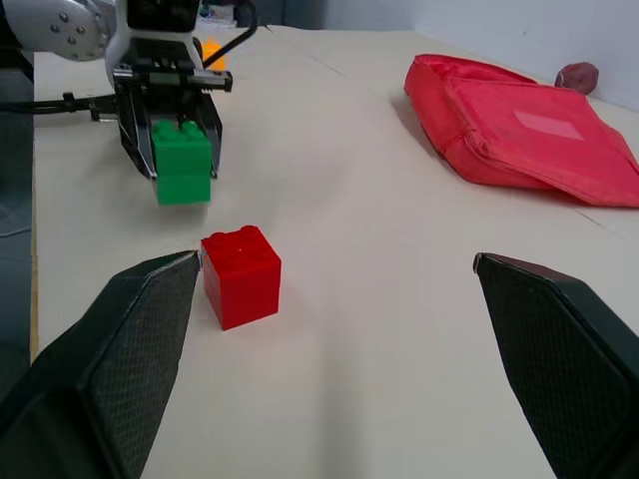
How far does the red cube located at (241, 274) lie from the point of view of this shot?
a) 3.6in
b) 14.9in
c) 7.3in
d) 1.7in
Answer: c
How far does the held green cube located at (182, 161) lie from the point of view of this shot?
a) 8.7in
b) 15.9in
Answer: a
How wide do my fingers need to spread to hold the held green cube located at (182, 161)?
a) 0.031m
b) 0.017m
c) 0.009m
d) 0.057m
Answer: a
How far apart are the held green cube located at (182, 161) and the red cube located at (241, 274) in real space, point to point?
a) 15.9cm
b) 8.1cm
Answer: b
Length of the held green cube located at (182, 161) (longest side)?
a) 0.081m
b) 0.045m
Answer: b
